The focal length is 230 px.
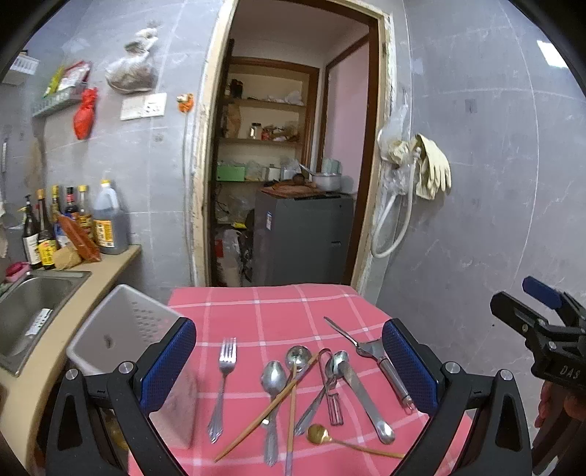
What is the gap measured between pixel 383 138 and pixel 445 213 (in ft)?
1.282

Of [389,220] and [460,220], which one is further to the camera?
[389,220]

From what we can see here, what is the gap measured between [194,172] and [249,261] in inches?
48.14

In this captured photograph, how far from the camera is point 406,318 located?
876 mm

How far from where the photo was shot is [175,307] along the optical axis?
1.411 ft

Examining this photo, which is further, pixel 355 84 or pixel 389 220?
pixel 355 84

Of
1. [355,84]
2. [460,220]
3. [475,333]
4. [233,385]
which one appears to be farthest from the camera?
[355,84]

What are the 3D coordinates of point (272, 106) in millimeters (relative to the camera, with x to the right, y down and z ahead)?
(-157, -1399, 1789)

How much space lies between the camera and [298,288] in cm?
53.5

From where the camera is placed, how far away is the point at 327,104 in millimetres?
1617

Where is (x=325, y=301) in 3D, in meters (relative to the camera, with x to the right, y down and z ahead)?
(0.080, 0.104, 0.493)

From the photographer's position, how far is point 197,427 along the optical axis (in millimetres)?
210

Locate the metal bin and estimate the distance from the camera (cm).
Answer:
[121, 330], 18.8 cm

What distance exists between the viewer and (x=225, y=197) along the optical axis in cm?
193.5

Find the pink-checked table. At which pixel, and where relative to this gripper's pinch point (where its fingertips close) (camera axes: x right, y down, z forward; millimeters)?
[278, 304], offset (-22, 69, 337)

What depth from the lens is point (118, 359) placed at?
17.2 cm

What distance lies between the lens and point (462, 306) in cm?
59.3

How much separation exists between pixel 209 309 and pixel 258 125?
1.889 meters

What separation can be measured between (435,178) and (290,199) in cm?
74.4
